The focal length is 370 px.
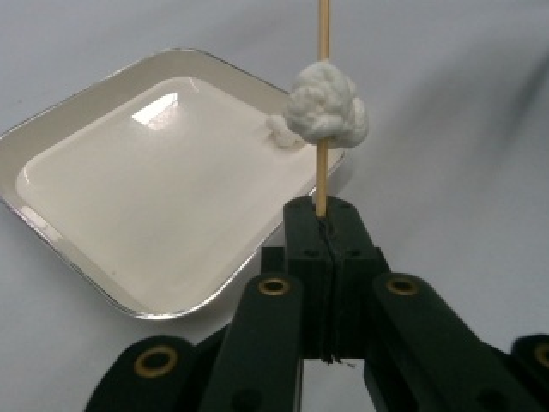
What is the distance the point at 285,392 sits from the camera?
0.048 meters

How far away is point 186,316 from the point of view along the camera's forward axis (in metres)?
0.161

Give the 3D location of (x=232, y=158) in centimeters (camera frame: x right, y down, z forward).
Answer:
(-2.4, -2.7, 21.7)

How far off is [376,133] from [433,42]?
133mm

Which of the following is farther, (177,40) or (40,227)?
(177,40)

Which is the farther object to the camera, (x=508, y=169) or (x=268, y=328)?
(x=508, y=169)

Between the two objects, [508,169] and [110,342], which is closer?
[110,342]

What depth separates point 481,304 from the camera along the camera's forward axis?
0.558 feet

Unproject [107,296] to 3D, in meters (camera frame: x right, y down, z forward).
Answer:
(-0.066, 0.036, 0.147)

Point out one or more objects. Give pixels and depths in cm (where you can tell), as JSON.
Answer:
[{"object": "small white crumb", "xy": [282, 131]}, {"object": "thin wooden skewer", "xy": [323, 172]}, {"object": "shallow white tray", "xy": [43, 232], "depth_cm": 16.5}]

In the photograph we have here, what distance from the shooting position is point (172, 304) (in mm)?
163

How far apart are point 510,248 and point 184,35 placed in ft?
0.898

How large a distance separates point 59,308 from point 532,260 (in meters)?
0.226

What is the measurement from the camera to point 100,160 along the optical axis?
8.35 inches

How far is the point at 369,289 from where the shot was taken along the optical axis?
0.236ft

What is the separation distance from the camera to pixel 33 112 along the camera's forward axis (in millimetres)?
236

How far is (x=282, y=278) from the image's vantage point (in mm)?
75

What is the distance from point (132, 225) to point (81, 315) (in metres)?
0.047
